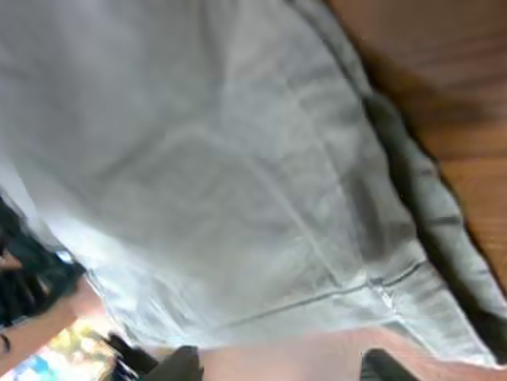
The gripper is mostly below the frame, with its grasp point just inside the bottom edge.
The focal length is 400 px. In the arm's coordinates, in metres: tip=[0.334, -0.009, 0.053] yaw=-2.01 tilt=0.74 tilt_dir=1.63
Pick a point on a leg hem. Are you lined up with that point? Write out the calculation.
Leg hem: pixel (444, 247)
Where the gripper would land if lowered vertically: (399, 225)
Error right in the image ≈ 0.015 m
Error up in the image ≈ -0.003 m
Image right, in the arm's axes = (cos(yaw), sin(yaw)) = (cos(-2.01), sin(-2.01)) = (-0.425, -0.905)
Image up, in the arm's axes = (-sin(yaw), cos(yaw)) = (0.905, -0.425)
Move = error right × image right + error up × image up = 0.015 × (-0.425, -0.905) + (-0.003) × (0.905, -0.425) = (-0.009, -0.012) m
Target = tip + move = (0.334, -0.009) + (-0.009, -0.012) = (0.325, -0.021) m
Distance to move = √((-0.009)² + (-0.012)²) = 0.015 m
Lined up (within 0.02 m)? 0.015 < 0.02, so yes
